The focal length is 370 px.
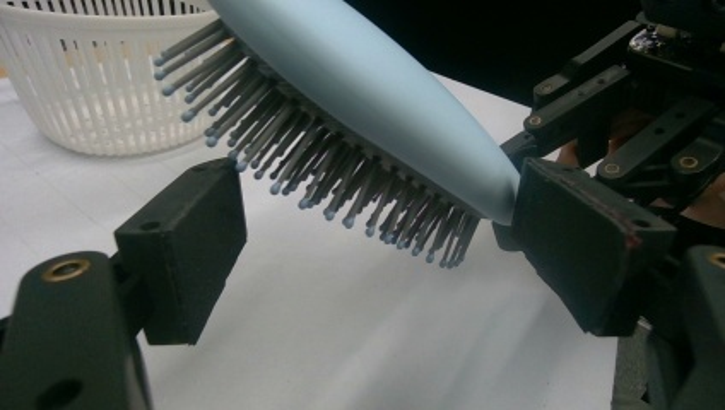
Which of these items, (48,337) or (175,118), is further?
(175,118)

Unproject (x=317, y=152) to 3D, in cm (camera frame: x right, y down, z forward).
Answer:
(-1.3, -1.5, 10.5)

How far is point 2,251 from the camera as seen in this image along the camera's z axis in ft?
0.620

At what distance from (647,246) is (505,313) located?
6.53 inches

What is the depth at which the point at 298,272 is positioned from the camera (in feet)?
0.704

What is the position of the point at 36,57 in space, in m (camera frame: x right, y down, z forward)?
(-0.185, -0.084, 0.209)

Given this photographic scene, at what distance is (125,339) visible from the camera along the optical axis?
5.4 cm

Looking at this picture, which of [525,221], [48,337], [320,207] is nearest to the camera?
[48,337]

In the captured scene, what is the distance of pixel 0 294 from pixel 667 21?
0.314m

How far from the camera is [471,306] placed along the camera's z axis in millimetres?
220

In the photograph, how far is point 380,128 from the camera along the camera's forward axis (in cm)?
8.8

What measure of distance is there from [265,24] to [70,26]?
19.2 centimetres

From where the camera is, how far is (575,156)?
191 millimetres

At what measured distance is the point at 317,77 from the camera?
0.082 m

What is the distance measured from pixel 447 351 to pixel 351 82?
6.21 inches

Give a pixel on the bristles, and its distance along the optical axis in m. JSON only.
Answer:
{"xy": [342, 183], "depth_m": 0.105}

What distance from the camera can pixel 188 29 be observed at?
23.8 cm

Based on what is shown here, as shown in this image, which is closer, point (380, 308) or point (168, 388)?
point (168, 388)
